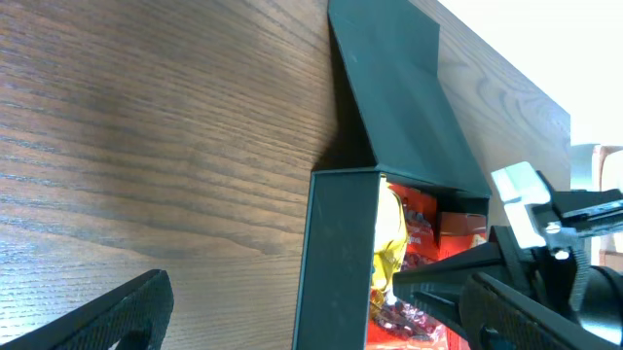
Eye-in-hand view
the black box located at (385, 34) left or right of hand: right
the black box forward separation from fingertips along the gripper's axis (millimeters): 336
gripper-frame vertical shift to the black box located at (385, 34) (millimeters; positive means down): -58
